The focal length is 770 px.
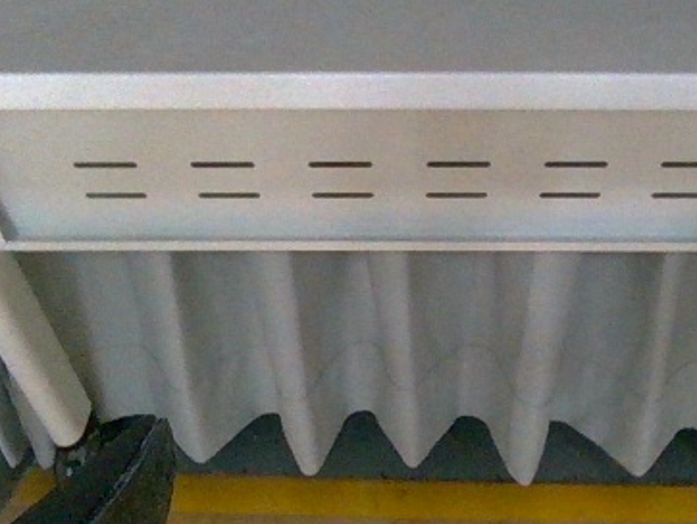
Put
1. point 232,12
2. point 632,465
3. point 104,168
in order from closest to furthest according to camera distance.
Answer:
point 232,12 → point 104,168 → point 632,465

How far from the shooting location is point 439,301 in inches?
28.05

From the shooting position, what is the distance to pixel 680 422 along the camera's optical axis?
772 millimetres

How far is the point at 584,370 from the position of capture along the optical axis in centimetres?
77.2

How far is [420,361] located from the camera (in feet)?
2.346

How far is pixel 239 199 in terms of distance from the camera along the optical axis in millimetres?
550

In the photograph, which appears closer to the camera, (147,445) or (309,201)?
(147,445)

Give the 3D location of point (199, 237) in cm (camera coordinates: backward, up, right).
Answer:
(-56.2, 1.7, -10.7)

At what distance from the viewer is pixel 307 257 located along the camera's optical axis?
26.93 inches

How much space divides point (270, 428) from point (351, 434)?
91mm

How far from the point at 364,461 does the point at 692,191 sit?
1.534ft

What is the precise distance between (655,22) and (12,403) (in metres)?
0.678

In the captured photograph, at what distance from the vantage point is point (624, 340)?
739 mm

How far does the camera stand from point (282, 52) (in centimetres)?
40.7

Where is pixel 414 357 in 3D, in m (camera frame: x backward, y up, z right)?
(-0.706, -0.088, 0.062)

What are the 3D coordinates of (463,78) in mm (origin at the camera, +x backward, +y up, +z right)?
(-392, 94, 59)

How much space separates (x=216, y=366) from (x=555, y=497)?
379 mm

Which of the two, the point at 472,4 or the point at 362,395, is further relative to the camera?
the point at 362,395

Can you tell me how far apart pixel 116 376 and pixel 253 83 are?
1.583 ft

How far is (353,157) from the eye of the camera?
50.2cm

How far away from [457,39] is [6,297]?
0.397m

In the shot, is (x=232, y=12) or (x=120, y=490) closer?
(x=120, y=490)

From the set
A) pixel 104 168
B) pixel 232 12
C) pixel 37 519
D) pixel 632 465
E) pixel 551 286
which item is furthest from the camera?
pixel 632 465
